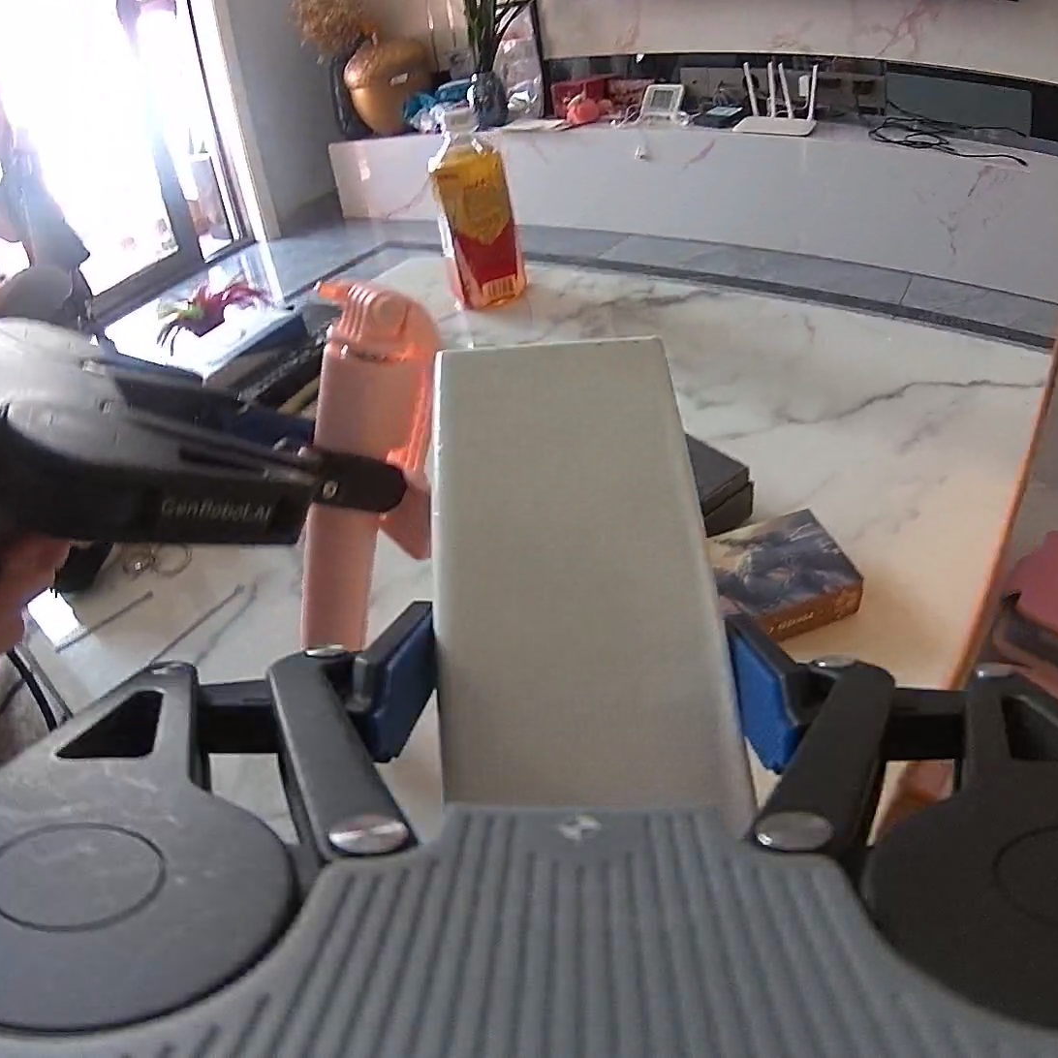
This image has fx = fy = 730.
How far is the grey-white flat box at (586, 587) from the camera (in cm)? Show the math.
Real size ≈ 4.6 cm
Endpoints: (435, 595), (713, 581)
Size in pixels = sqrt((713 - 435)^2 + (595 - 581)^2) = 278 px
Distance from the camera = focal length * real size / size in pixels = 730 * 4.6 / 278 = 12.1 cm
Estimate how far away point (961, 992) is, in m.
0.036
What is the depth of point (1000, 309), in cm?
138.7
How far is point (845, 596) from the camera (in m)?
0.303
